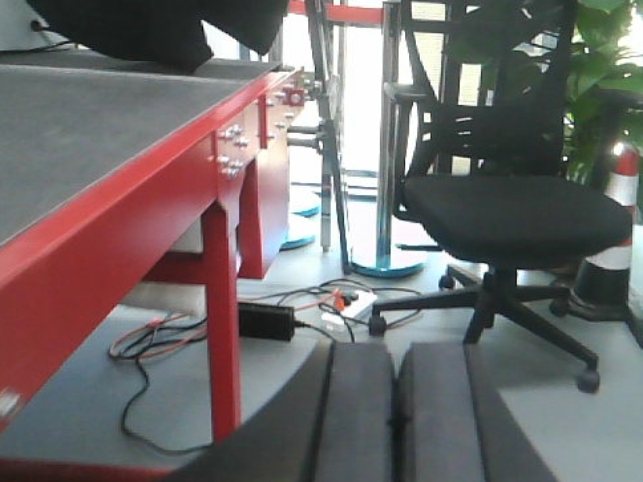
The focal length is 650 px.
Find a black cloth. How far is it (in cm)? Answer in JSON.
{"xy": [137, 9], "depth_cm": 113.9}
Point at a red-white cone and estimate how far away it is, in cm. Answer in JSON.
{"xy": [601, 288], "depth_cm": 203.7}
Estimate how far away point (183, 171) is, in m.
0.733
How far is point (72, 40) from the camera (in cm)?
116.3
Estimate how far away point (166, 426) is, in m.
1.465
